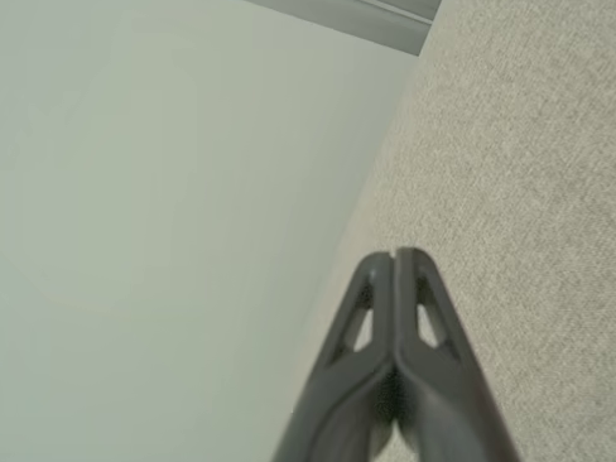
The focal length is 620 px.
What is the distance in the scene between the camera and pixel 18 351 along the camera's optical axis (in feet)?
2.99

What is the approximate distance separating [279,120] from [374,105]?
11.3 centimetres

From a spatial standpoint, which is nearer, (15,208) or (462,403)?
(462,403)

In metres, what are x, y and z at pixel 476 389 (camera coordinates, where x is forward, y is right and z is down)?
(0.072, 0.020, 0.019)

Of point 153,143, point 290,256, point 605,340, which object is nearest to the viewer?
point 605,340

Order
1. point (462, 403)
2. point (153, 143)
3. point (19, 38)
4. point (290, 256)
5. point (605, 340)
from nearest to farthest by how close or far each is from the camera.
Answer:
point (462, 403), point (605, 340), point (19, 38), point (153, 143), point (290, 256)

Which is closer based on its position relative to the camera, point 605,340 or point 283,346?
point 605,340

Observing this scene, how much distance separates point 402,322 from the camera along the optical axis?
8.5 centimetres

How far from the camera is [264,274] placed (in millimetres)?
871

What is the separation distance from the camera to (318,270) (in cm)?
86.8

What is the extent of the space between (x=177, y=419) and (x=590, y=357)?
0.94 meters

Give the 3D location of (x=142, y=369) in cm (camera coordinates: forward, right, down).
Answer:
(95.2, -24.1, 20.4)

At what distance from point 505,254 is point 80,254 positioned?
69.7 cm

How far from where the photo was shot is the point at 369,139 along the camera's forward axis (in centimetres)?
75.8

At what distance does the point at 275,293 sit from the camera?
891 millimetres

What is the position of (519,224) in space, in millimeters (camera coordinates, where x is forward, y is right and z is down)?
(222, 78, -2)

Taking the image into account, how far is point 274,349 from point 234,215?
0.819ft

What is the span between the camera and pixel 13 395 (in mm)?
961

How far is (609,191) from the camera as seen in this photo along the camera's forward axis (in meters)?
0.18

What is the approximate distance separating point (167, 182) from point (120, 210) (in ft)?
0.23

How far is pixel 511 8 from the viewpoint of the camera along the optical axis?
10.46 inches

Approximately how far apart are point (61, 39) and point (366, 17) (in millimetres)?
320

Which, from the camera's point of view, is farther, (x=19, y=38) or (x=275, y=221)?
(x=275, y=221)
